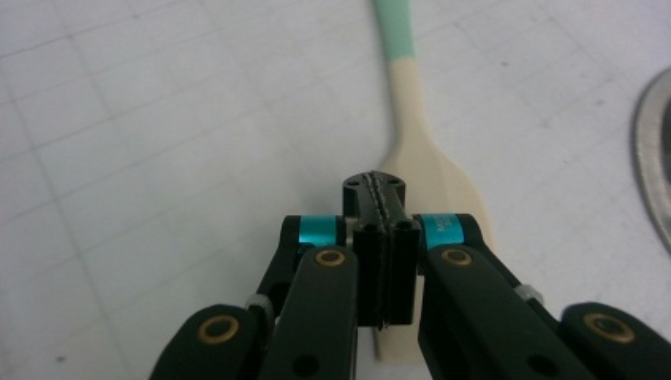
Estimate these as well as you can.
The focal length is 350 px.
[INFO] point 461,269–the spatula at 415,125 distance: 8 cm.
[INFO] Distance (point 144,260, point 635,208): 18 cm.
[INFO] depth reading for point 461,269: 6 cm.
[INFO] depth reading for the spatula at 415,125: 13 cm.
[INFO] extra depth of point 385,59 over point 383,181: 5 cm.
[INFO] est. distance point 385,59 to point 383,181: 7 cm.
[INFO] straight-line distance point 394,268 to point 328,269: 2 cm.
